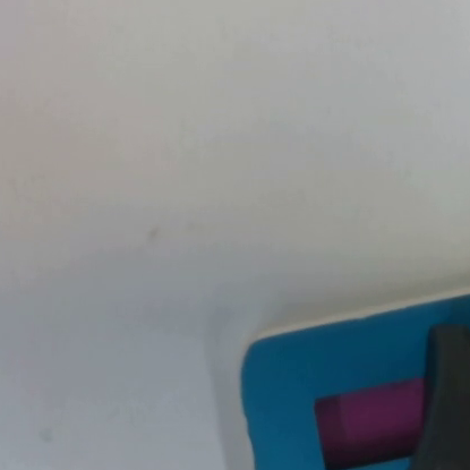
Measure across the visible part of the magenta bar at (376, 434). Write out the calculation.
True size ≈ 1.4 cm
Opposite edges: (367, 388), (382, 461)
Apparent size = √((382 − 367)² + (461 − 388)²) = 75 px
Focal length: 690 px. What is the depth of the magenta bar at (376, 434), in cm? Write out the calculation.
Depth = focal length × true size / apparent size = 690 × 1.4 / 75 = 12.9 cm
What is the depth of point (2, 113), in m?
0.126
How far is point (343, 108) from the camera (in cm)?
13.0
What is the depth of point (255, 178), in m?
0.130
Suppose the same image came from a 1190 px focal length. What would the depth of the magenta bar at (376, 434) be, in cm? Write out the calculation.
Depth = focal length × true size / apparent size = 1190 × 1.4 / 75 = 22.2 cm
